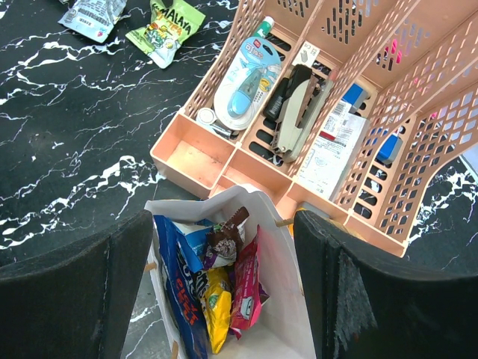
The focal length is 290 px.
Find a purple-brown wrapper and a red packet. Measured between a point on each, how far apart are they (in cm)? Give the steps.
Purple-brown wrapper: at (222, 242), depth ≈ 28.4 cm
Red packet: at (246, 287), depth ≈ 27.7 cm
Gap across the image ≈ 4.7 cm
Depth gap = 28.4 − 27.7 = 0.7 cm
Straight-line distance = √(gap across the image² + depth gap²) = √(4.7² + 0.7²) = 4.8 cm
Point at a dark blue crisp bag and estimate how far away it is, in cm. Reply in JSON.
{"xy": [173, 287], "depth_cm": 22.5}
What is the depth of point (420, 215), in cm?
47.0
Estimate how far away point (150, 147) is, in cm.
42.6
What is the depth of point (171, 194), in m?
0.416
